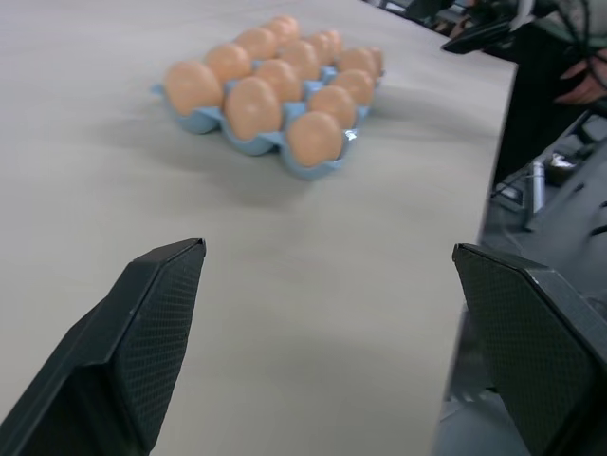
Tell me how far into the scene pixel x=148, y=391 sits, measured from the camera. Answer in millimeters. Leave out the unit. 67
Estimate how far from the lens pixel x=248, y=77 is. Answer in millimeters. Leave out the unit. 260
What depth does the camera see pixel x=303, y=88 at (millimeters)? Leave out the unit. 304
Is pixel x=188, y=330 more distant from the camera than 40 mm? yep
Tell me if pixel x=561, y=435 is farther away than pixel x=244, y=195. nope
